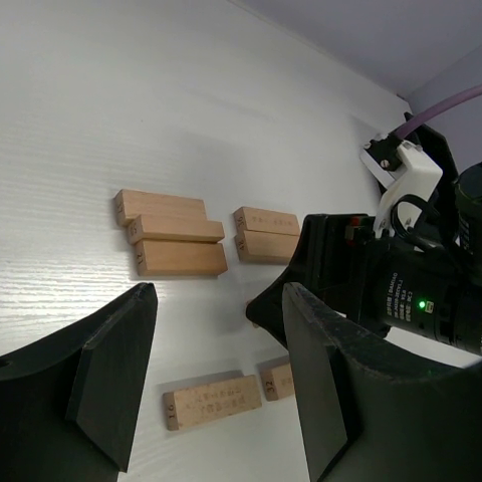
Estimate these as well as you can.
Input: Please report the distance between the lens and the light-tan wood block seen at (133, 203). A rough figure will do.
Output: 294 millimeters.
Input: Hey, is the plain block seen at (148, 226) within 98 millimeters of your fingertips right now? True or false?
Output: False.
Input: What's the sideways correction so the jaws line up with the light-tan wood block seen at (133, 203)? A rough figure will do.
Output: 68 millimeters to the left.
